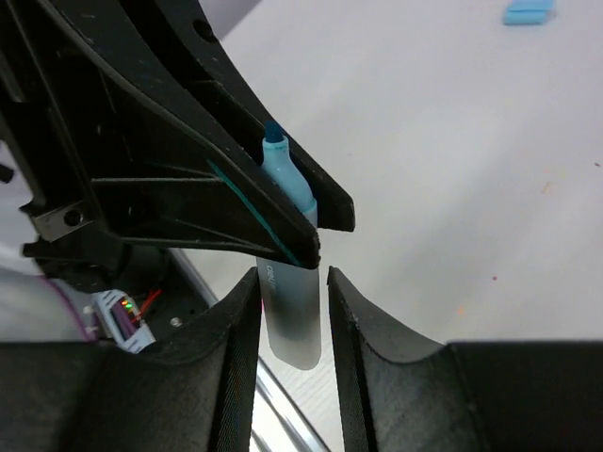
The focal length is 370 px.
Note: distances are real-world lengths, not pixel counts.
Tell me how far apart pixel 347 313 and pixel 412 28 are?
0.463m

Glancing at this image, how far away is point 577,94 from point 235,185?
396mm

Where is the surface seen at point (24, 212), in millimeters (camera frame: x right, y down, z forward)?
(-89, -5, 118)

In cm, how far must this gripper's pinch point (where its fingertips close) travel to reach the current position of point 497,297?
23.7

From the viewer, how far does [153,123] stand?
101 millimetres

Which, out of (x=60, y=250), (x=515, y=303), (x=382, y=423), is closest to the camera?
(x=382, y=423)

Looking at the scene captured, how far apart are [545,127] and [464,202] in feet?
0.348

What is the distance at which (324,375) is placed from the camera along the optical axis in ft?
1.107

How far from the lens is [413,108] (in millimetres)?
409

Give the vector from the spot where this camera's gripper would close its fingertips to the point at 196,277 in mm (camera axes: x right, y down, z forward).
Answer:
(-118, 38, 279)

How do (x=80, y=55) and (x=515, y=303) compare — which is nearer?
(x=80, y=55)

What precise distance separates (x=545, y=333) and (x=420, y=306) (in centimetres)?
9.6

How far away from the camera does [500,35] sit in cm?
40.3

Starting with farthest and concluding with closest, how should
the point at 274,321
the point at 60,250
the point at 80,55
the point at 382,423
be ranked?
the point at 60,250 → the point at 274,321 → the point at 80,55 → the point at 382,423

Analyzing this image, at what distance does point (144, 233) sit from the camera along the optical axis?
12.4cm

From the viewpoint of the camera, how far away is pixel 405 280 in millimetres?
342

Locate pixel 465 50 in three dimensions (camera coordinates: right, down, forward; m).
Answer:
(0.188, -0.200, 0.413)

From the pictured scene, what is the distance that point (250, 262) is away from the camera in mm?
412

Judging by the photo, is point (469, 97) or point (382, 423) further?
point (469, 97)

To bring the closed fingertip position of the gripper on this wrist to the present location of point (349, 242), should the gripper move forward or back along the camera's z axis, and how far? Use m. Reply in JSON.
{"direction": "forward", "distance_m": 0.228}

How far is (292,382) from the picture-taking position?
13.60 inches

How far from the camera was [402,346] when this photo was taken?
76mm

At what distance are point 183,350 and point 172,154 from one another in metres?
0.056

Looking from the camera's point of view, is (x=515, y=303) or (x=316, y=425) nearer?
(x=515, y=303)

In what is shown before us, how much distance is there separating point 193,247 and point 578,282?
313 millimetres

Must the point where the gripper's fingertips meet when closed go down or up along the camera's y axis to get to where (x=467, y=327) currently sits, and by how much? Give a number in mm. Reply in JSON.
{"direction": "down", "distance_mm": 64}

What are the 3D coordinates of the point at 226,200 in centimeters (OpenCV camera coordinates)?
(-2.0, -0.7, 10.1)
